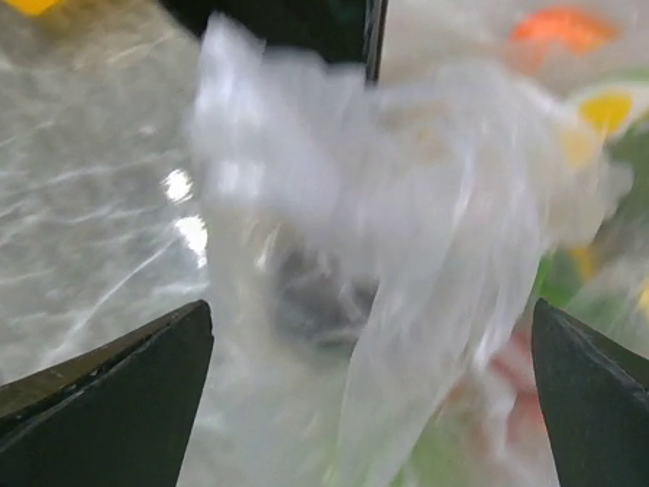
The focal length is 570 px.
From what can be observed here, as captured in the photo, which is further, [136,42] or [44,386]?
[136,42]

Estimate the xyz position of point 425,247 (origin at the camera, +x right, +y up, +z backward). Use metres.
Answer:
(0.030, -0.001, -0.165)

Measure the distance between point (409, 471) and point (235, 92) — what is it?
0.737 feet

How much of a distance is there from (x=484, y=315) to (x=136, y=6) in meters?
0.310

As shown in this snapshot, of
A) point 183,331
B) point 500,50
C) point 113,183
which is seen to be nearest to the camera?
point 183,331

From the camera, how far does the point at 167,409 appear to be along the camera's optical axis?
125 millimetres

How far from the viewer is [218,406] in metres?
0.317

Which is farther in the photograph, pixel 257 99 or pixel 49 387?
pixel 257 99

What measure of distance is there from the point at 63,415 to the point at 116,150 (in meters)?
0.291

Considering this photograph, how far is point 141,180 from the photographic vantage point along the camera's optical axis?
348 millimetres

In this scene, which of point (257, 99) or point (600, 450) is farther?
point (257, 99)

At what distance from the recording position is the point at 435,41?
12.73 inches

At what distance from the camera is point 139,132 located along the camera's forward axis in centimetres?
35.3

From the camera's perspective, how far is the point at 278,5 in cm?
15.6

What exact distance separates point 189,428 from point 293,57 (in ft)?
0.337

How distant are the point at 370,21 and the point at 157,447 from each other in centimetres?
11.9

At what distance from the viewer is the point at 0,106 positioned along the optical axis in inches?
14.81

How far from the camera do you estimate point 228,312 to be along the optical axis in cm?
32.4

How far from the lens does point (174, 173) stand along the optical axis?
0.344m

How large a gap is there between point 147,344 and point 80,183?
26.9cm

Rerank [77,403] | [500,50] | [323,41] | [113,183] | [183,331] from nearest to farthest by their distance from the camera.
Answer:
[77,403] < [183,331] < [323,41] < [500,50] < [113,183]

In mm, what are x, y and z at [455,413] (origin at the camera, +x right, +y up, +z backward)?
(68, -88, -289)

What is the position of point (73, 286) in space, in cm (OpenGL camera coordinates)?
(-14.5, -2.5, -34.6)
